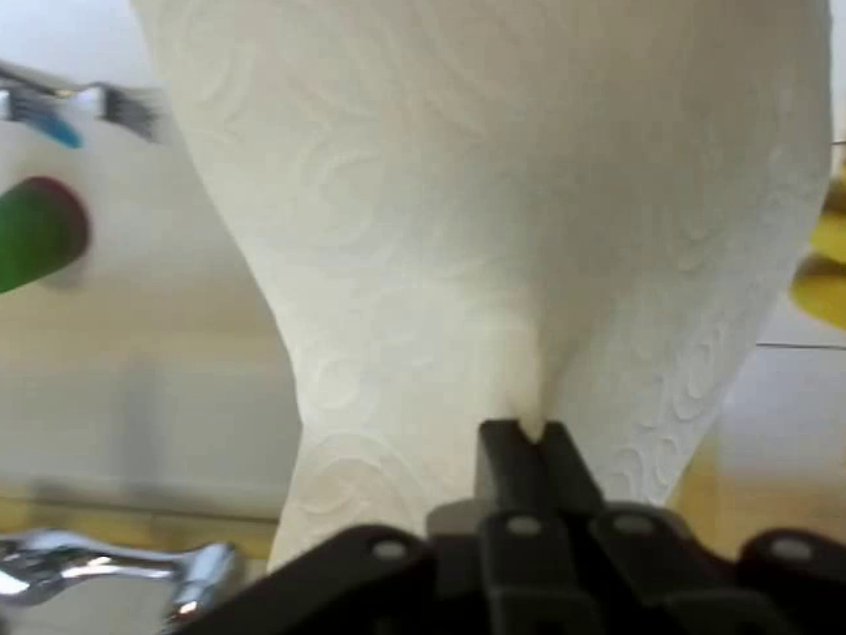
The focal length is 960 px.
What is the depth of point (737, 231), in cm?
17.4
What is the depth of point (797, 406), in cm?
52.4
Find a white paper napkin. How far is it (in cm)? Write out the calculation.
Location: (469, 159)
Opposite edges: (232, 234), (831, 132)
Apparent size = √((831 − 232)² + (234 − 132)²) = 608 px
Real size ≈ 11.0 cm
Distance from the camera = focal length × real size / apparent size = 960 × 11.0 / 608 = 17.4 cm
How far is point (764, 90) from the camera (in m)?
0.165
